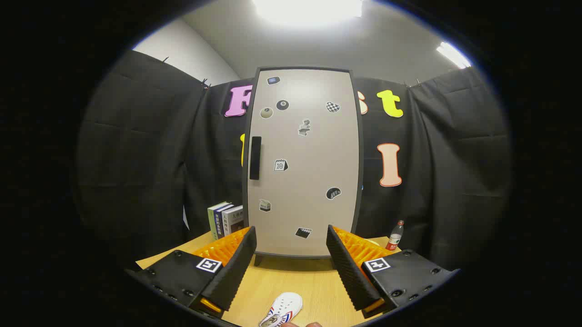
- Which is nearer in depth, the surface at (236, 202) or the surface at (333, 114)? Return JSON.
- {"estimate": "surface at (333, 114)"}
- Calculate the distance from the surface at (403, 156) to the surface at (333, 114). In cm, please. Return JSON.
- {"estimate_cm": 65.4}
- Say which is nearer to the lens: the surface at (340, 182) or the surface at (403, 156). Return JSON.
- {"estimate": "surface at (340, 182)"}
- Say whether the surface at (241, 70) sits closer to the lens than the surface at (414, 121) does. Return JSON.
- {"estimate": false}
